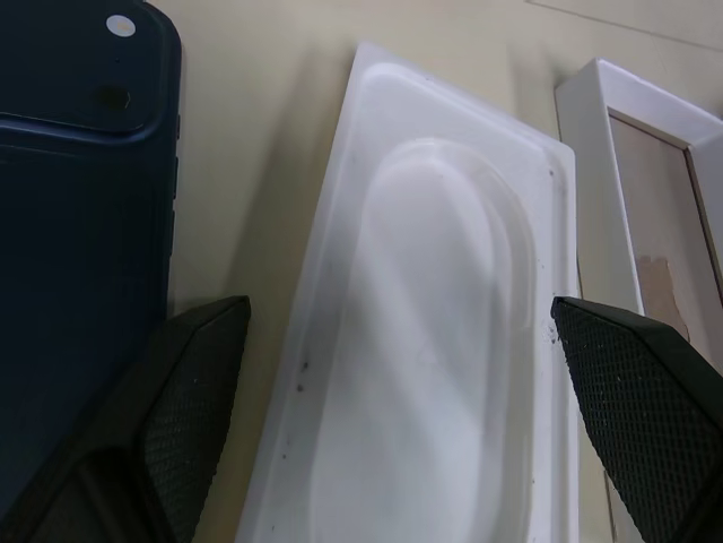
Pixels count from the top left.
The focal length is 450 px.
What distance is point 700,380 from the camera at (inches)?
Answer: 2.5 inches.
i need the depth for point 549,130
Measure in inches.
Answer: 7.6 inches.
How much farther into the scene does the white insert located at 435,341 lie than point 186,304 (inches)?
Answer: 1.2 inches.
So how far is point 227,25 from the white insert located at 435,341 (inches)?
Answer: 4.3 inches.
In this picture, how far from the camera is point 541,465 (inches)?
Answer: 4.8 inches.
